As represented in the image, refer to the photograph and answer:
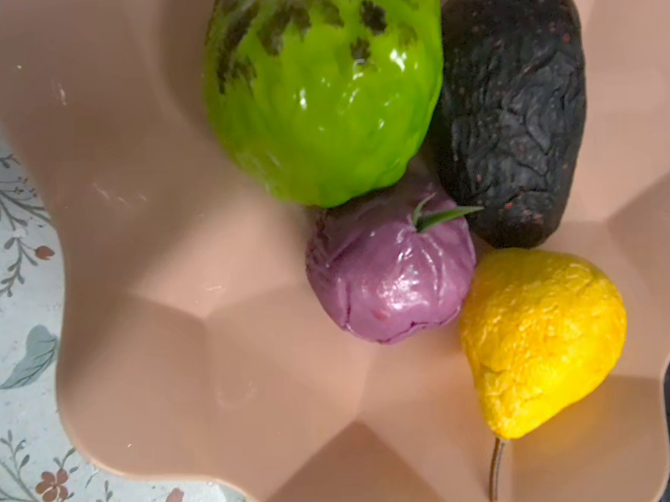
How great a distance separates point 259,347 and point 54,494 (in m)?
0.10

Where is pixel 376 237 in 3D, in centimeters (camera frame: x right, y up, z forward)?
(1.3, 0.4, 15.9)

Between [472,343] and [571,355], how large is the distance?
31 millimetres

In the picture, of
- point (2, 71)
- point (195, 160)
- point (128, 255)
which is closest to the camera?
point (2, 71)

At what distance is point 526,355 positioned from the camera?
164 millimetres

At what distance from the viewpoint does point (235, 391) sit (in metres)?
0.17

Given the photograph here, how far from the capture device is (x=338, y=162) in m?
0.14

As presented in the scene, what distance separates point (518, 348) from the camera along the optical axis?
0.17 metres

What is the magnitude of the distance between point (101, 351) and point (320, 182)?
0.08 meters

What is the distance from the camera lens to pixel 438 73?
0.14m

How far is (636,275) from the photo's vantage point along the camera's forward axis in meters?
0.20

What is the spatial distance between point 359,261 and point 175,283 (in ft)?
0.21

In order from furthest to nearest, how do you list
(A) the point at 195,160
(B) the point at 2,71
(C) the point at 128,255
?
(A) the point at 195,160
(C) the point at 128,255
(B) the point at 2,71

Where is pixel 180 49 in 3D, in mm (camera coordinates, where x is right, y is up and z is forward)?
(-51, 62, 165)

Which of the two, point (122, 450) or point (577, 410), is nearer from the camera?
point (122, 450)

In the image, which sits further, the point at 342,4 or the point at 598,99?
the point at 598,99

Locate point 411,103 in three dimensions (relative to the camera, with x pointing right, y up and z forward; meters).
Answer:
(0.021, 0.039, 0.142)

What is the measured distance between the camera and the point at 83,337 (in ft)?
0.46

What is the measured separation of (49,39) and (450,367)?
17.2cm

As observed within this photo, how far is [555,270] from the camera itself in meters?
0.17

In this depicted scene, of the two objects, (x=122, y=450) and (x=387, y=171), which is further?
(x=387, y=171)

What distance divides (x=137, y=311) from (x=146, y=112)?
0.06 meters

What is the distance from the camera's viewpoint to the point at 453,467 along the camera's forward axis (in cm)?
18.4
